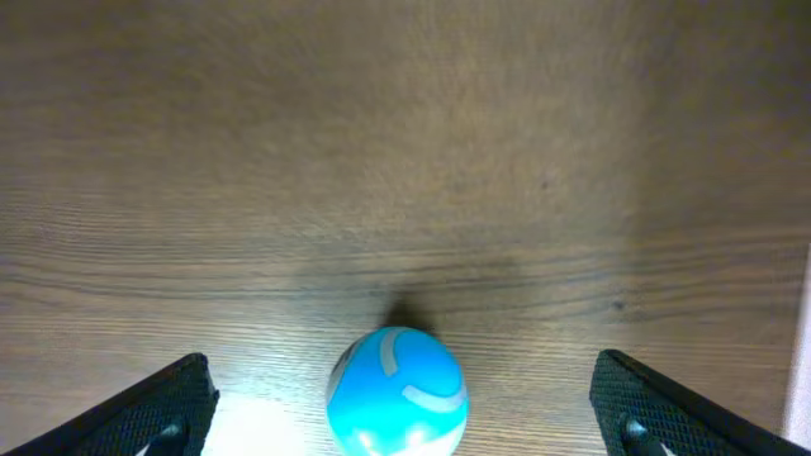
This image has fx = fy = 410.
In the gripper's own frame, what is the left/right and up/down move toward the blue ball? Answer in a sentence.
Adjust 0.3 centimeters left and 4.9 centimeters down.
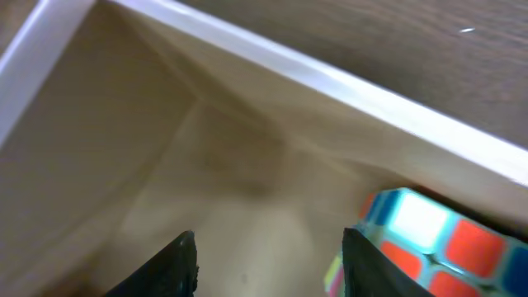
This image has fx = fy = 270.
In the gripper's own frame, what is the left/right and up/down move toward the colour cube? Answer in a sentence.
Adjust 6.8 centimeters right and 0.0 centimeters down.
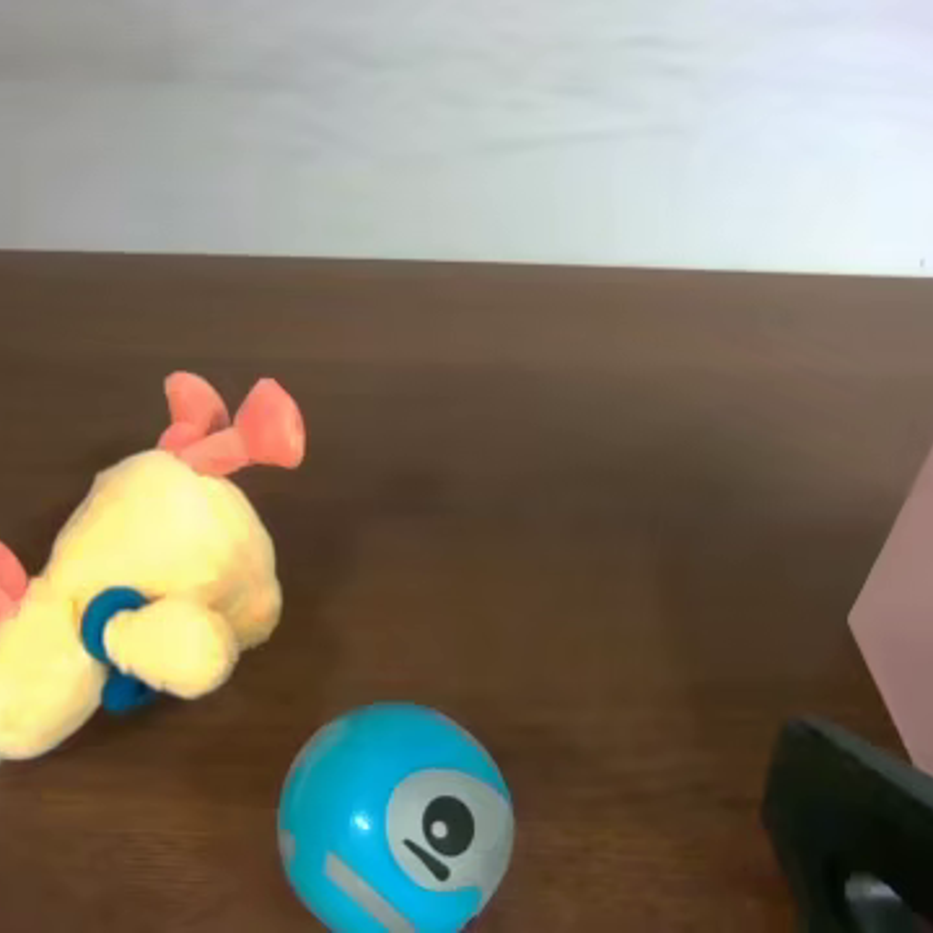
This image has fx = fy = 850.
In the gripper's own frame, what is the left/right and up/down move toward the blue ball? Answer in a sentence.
Adjust 0.4 centimeters right and 8.1 centimeters down.
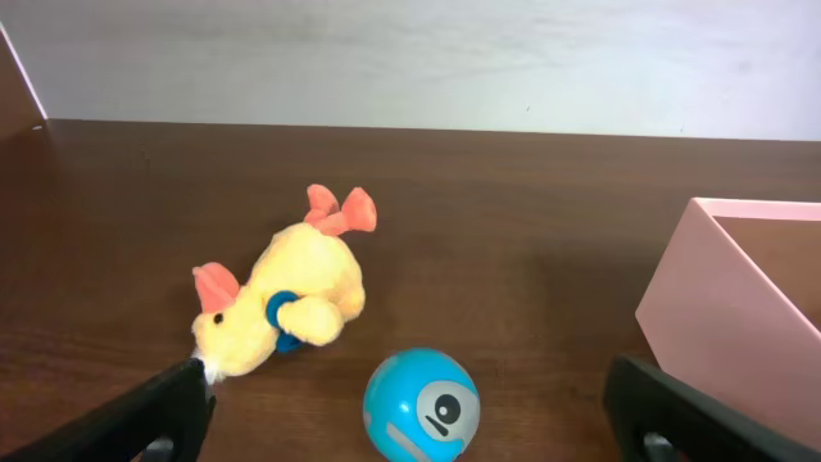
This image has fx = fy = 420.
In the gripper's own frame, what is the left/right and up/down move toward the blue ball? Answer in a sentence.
Adjust 0.4 centimeters right and 8.2 centimeters down.
